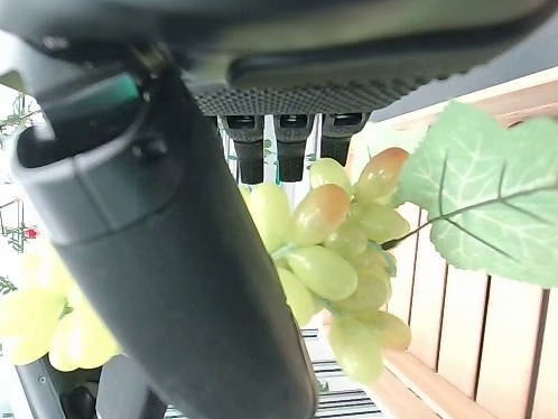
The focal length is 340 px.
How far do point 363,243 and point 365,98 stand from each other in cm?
8.3

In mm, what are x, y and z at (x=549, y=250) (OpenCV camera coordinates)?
(87, 13, 119)

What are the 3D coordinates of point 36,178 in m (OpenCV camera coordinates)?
(-0.041, -0.005, 0.055)

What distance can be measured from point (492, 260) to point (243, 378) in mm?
106

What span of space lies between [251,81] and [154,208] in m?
0.031

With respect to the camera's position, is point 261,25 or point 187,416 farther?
point 187,416

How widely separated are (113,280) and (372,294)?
0.116 meters

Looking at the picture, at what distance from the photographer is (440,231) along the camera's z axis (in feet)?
0.479

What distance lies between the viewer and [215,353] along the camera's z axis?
3.09 inches

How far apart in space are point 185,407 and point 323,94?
0.275ft

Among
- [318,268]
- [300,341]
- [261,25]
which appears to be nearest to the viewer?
[261,25]

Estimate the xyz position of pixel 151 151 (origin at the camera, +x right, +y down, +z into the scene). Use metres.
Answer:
(-0.022, -0.010, 0.058)

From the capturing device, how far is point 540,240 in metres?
0.119

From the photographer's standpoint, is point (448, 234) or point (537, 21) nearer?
point (537, 21)

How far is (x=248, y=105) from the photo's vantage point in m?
0.094

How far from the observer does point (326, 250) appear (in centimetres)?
14.5

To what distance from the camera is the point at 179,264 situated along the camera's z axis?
0.221ft

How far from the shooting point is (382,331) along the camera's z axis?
6.09 inches

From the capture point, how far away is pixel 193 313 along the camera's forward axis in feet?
0.236

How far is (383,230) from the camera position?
6.17 inches

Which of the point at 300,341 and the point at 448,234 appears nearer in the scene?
the point at 300,341

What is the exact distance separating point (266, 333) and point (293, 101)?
0.059 meters

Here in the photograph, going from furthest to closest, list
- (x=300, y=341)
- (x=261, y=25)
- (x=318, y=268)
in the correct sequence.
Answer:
(x=318, y=268) > (x=300, y=341) > (x=261, y=25)
